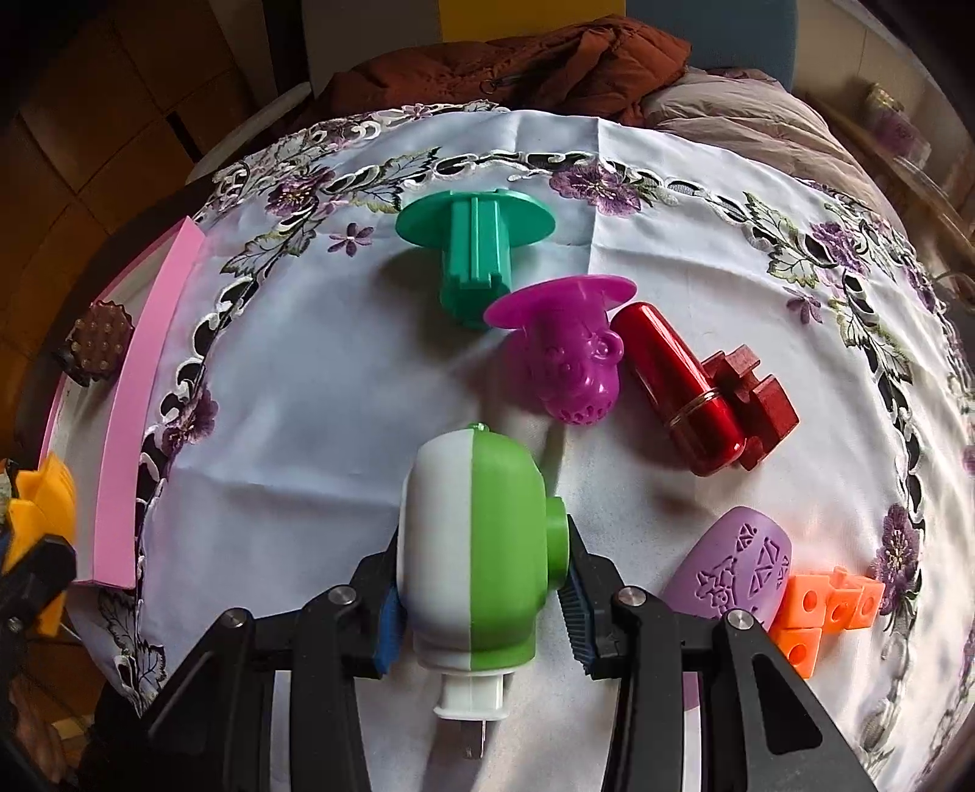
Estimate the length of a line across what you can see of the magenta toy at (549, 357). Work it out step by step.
Real size ~ 4.3 cm
Edges: (542, 402), (564, 277)
Size in the image = sqrt((564 - 542)**2 + (402 - 277)**2) = 127 px
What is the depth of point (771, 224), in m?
0.176
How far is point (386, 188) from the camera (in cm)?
20.7
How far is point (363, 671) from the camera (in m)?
0.063
